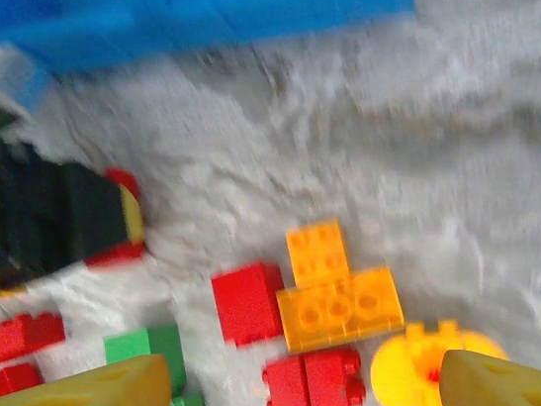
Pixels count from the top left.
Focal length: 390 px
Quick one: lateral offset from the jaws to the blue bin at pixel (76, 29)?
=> 0.146 metres left
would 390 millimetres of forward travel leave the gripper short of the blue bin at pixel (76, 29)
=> No
